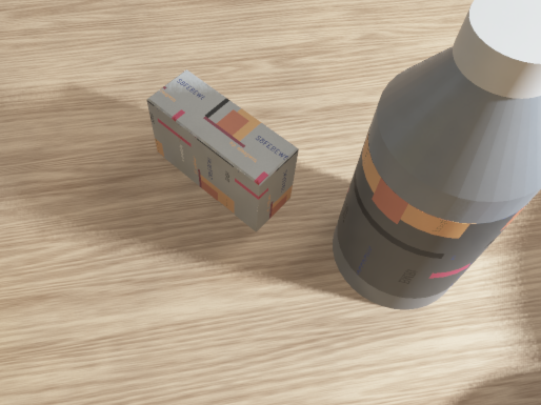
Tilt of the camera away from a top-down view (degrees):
30°
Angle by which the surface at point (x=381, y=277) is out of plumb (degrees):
0°
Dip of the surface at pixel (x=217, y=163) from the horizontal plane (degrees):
90°
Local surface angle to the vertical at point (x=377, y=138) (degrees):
1°
